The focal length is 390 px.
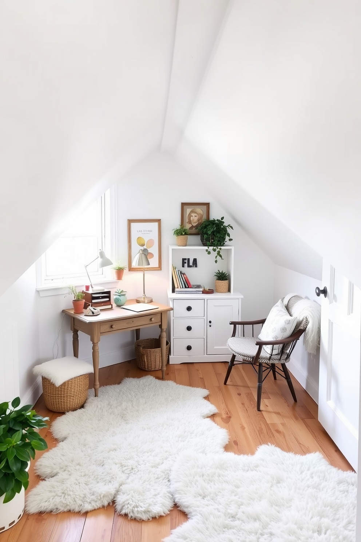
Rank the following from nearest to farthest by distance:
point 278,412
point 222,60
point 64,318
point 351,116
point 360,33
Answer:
point 360,33 → point 351,116 → point 222,60 → point 278,412 → point 64,318

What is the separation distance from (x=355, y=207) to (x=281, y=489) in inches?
65.8

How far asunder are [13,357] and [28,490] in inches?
32.2

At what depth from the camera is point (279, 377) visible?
3.95 m

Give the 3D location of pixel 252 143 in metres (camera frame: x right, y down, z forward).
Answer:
(0.35, -0.62, 1.92)

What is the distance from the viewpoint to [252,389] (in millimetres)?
3652

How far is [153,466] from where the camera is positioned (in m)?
2.42

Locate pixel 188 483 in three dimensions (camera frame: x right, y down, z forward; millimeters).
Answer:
(47, 1209, 2248)

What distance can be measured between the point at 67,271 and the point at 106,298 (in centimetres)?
52

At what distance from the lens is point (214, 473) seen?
2.33 meters

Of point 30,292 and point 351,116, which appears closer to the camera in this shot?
point 351,116

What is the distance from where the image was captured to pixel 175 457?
2.51m

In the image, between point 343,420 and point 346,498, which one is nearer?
point 346,498

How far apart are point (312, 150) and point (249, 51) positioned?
39cm

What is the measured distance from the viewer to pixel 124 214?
4.29 meters

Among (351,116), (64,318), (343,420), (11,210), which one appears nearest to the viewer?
(351,116)

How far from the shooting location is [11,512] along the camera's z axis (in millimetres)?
1959

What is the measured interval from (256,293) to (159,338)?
1.33 metres

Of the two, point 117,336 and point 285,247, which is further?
point 117,336

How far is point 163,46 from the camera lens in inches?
62.2

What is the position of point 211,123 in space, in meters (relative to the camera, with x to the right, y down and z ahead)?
(0.18, -0.85, 2.29)

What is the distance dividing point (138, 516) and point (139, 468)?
0.36 metres

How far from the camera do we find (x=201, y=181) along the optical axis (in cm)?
432
